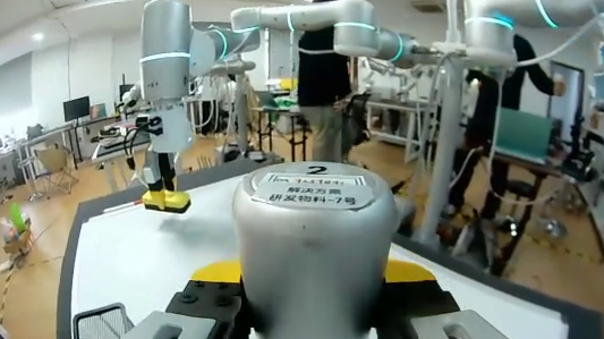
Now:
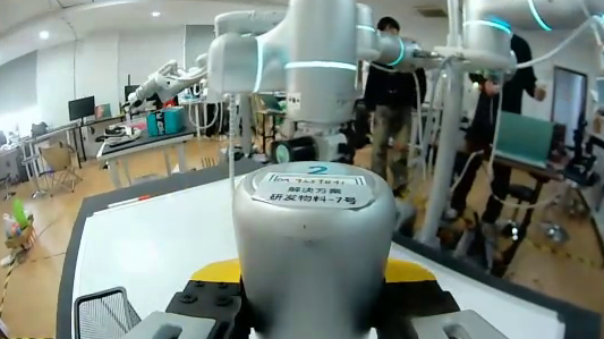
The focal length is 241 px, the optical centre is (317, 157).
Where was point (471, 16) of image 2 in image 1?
[474, 13]
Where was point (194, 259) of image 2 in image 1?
[192, 264]
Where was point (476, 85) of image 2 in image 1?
[476, 82]
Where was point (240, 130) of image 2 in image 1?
[236, 128]
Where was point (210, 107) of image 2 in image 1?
[205, 104]
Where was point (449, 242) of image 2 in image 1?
[448, 238]
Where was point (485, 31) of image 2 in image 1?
[489, 28]
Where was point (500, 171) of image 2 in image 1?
[498, 167]
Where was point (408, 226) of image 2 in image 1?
[407, 224]
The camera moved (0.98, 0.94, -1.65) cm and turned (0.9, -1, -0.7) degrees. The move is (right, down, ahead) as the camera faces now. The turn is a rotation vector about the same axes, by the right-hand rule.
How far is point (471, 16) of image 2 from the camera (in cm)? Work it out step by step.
Same point in image 1: (474, 13)
Lens distortion: too large to triangulate
Depth by eye ≈ 39.0 cm
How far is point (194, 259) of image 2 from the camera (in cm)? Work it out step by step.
Same point in image 1: (192, 264)
Lens distortion: too large to triangulate
Depth by eye ≈ 36.4 cm
